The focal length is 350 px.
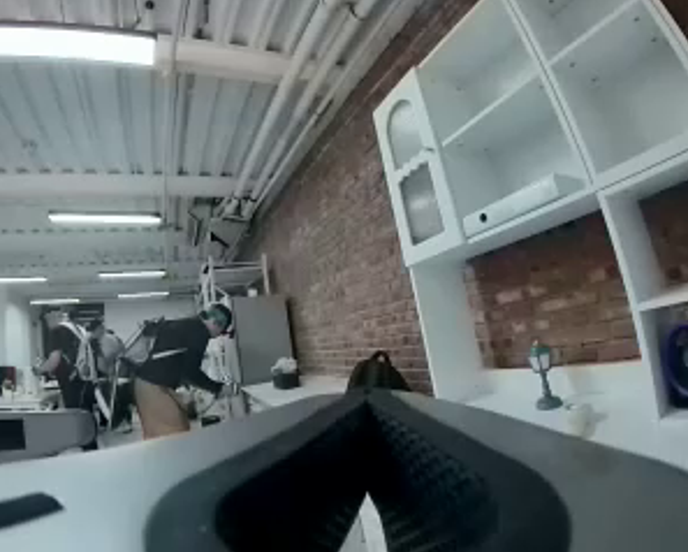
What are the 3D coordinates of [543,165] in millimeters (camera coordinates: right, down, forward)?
(629, -336, 966)

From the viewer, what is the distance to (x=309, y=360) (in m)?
3.208

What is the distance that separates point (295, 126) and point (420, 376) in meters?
1.899

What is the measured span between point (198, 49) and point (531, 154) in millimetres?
2037

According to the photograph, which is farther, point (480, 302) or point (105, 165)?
point (105, 165)

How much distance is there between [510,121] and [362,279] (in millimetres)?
1458

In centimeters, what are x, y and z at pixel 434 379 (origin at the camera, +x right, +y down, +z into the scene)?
(31.3, 36.8, 120.4)

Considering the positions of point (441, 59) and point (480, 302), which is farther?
point (480, 302)

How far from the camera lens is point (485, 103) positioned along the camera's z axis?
1.091 metres

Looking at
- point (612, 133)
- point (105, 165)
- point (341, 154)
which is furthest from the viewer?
point (105, 165)

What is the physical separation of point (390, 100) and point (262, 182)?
2.249 metres

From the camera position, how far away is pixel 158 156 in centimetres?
322.5

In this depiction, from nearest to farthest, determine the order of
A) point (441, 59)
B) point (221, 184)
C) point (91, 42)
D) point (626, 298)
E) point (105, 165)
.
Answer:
point (626, 298), point (441, 59), point (91, 42), point (105, 165), point (221, 184)

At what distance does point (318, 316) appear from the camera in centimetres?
292.7

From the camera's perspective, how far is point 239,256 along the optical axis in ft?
16.092

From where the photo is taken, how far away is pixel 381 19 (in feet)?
4.942

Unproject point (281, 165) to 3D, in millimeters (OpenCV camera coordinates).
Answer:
(-558, -956, 2942)

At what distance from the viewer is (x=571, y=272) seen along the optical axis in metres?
1.007

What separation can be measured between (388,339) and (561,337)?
3.570ft

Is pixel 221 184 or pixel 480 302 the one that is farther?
pixel 221 184

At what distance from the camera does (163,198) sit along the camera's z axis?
3.654m

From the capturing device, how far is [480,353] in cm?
131.2

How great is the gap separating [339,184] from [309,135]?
56.9cm
